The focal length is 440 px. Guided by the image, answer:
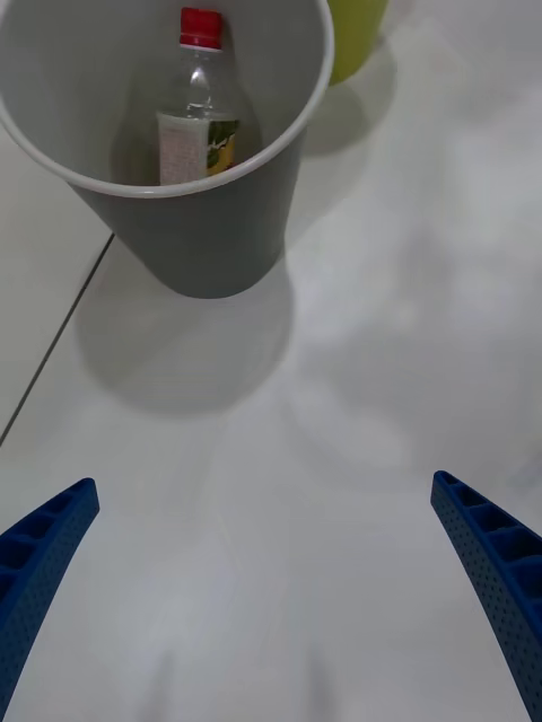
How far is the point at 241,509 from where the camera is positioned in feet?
1.386

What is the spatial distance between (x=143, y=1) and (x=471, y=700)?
62.2 cm

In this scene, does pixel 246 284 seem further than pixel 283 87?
Yes

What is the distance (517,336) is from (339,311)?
186mm

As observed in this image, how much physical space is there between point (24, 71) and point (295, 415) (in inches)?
13.39

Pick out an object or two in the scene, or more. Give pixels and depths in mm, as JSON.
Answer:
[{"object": "bottle", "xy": [195, 129], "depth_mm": 344}, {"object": "gray bin", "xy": [216, 247], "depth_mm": 334}]

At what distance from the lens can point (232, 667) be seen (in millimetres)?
393

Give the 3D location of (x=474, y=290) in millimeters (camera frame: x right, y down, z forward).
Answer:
(217, -77, 467)

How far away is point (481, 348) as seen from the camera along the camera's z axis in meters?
0.453

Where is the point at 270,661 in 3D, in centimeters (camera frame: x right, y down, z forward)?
(0.1, 26.7, 39.3)

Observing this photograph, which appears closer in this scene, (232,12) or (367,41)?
(232,12)

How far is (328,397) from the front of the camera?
0.445 m

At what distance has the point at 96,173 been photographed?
0.366 m

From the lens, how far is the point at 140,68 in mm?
354

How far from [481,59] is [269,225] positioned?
405 mm

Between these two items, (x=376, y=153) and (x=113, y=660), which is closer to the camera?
(x=113, y=660)

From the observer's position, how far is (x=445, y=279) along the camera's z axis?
470 millimetres

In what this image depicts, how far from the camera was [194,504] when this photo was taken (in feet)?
1.390
